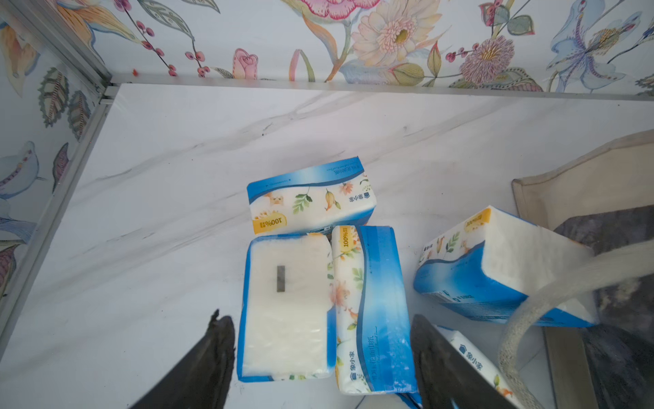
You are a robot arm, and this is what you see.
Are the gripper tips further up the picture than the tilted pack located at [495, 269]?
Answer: no
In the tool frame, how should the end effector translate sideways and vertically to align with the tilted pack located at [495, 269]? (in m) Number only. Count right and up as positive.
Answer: (0.137, -0.042)
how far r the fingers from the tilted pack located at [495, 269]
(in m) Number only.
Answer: 0.163
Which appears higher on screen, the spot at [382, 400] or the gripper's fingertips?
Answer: the gripper's fingertips
